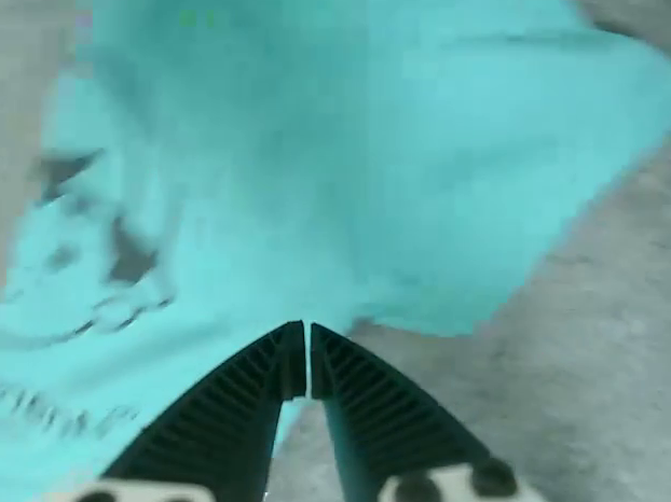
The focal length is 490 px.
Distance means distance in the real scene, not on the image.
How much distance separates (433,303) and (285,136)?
98 millimetres

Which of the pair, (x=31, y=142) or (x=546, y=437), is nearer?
(x=31, y=142)

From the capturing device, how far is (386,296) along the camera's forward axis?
222 mm

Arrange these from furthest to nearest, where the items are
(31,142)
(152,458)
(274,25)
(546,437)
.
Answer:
1. (546,437)
2. (31,142)
3. (274,25)
4. (152,458)

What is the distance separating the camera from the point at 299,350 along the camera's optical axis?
122 millimetres

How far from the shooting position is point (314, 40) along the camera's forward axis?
0.19 m

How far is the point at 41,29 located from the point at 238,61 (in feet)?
0.28

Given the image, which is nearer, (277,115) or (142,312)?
(277,115)

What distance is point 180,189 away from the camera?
21.4 cm

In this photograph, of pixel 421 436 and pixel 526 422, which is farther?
pixel 526 422

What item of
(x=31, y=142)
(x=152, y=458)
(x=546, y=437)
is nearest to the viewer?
(x=152, y=458)

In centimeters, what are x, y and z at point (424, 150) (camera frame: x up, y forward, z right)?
(4.2, 20.3, 3.7)

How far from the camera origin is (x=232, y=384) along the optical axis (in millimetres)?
104

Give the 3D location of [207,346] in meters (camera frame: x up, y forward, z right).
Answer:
(-0.046, 0.234, -0.061)

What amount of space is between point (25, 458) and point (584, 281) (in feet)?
0.97

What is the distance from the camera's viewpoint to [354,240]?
21.6cm

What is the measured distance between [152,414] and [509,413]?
17.6cm

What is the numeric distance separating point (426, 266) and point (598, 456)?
0.416 feet

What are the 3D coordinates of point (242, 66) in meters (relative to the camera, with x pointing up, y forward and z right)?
(0.075, 0.199, -0.038)

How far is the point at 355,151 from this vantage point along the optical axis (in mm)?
205

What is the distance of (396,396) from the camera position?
0.10 meters

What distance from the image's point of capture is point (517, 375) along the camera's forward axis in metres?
0.23
